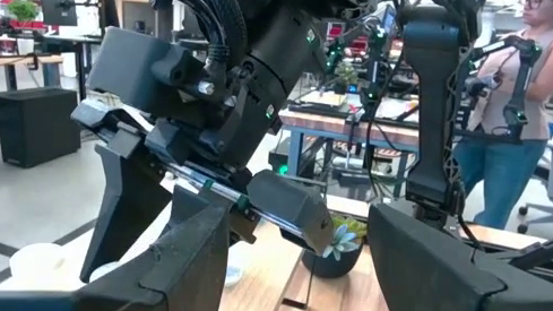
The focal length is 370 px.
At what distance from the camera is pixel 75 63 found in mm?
3947

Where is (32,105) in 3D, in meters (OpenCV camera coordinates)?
(-1.949, -0.397, 2.880)

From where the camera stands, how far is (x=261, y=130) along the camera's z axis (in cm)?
22.4

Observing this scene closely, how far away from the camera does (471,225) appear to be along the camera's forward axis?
0.749 metres

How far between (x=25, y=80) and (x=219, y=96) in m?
4.346

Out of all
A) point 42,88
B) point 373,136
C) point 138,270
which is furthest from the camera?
point 42,88

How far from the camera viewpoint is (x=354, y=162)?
117.08 inches

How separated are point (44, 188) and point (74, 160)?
0.611 metres

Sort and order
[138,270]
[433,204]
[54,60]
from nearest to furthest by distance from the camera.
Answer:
[138,270]
[433,204]
[54,60]

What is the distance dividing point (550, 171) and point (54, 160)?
12.680 ft

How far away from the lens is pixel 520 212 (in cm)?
262.3

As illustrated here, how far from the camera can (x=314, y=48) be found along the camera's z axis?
23.4cm

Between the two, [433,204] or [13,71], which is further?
[13,71]

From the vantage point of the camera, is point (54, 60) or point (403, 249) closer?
point (403, 249)

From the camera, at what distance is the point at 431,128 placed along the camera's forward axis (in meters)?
0.582

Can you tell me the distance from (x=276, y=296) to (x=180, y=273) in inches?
9.67

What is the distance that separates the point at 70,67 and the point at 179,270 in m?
4.719

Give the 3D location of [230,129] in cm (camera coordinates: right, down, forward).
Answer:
(-2.7, -1.5, 21.2)

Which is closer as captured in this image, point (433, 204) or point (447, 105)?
point (447, 105)

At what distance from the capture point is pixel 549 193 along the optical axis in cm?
248.6

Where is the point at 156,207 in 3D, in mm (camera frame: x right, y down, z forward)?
(-83, 36, 254)

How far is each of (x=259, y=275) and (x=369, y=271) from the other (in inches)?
13.02

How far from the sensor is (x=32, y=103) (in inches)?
113.27
